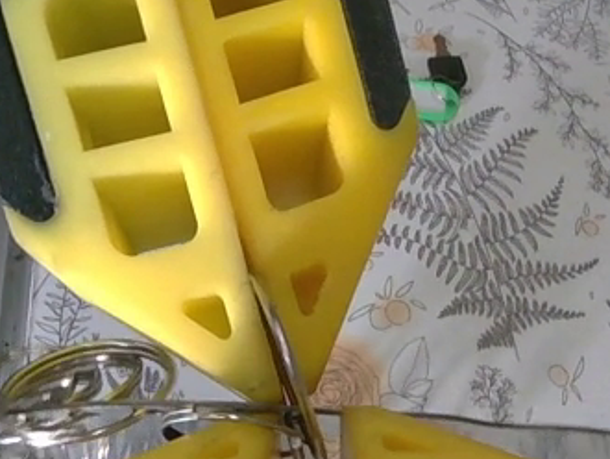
How far back from the lens is the point at 85,210?
A. 18.7 cm
B. 12.5 cm
C. 8.4 cm
=> C. 8.4 cm
From the camera, how far is the point at 581,396?
A. 28.4 cm
B. 7.4 cm
C. 14.5 cm
=> A. 28.4 cm
What's the camera depth reading for the point at 237,39?
A. 4.4 cm
B. 8.5 cm
=> B. 8.5 cm
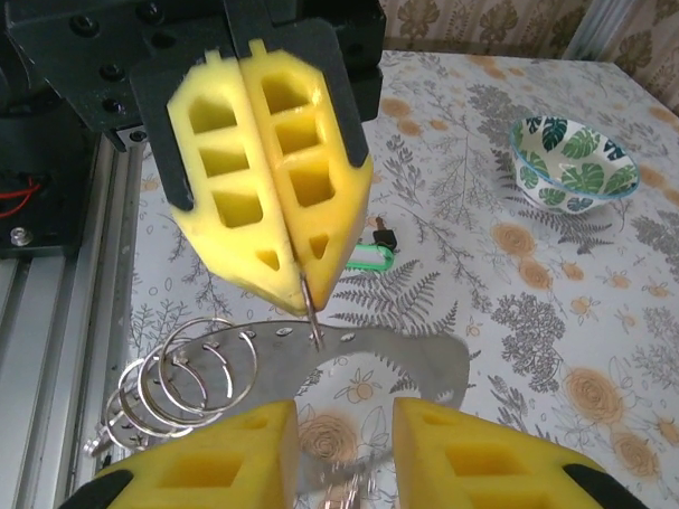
How far back from the lens is the point at 64,25?
A. 10.3 cm
B. 16.3 cm
C. 25.6 cm
=> A. 10.3 cm
From the camera, how far is the point at 418,490?
A. 1.9 cm
B. 6.7 cm
C. 3.6 cm
D. 12.6 cm
=> B. 6.7 cm
What's the camera depth reading for the point at 255,396?
A. 9.8 cm
B. 16.3 cm
C. 5.9 cm
D. 27.1 cm
=> D. 27.1 cm
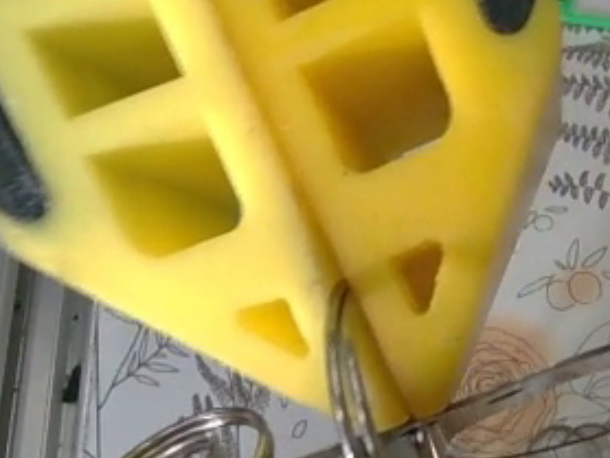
How far back from the lens is the point at 183,167?
A. 7.9 cm
B. 1.7 cm
C. 2.8 cm
D. 4.7 cm
=> A. 7.9 cm
From the camera, how far is the point at 556,207?
A. 15.6 cm
B. 26.3 cm
=> B. 26.3 cm
What's the camera depth reading for the point at 185,371?
A. 25.2 cm
B. 55.4 cm
=> A. 25.2 cm
